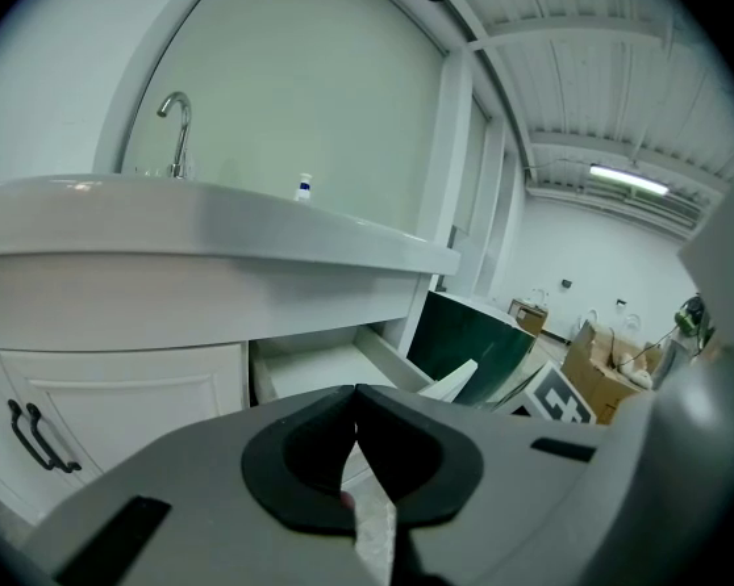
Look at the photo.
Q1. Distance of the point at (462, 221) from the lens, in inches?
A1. About 70.0 in from the camera.

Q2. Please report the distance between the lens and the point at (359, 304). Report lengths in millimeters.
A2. About 266 mm.

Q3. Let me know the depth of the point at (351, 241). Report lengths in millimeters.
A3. The point at (351, 241) sits about 178 mm away.

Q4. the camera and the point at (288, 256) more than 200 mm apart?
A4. no

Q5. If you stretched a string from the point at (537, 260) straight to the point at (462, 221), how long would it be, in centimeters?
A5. Somewhere around 233.2 cm.

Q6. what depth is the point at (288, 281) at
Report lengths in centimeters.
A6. Depth: 18.4 cm.

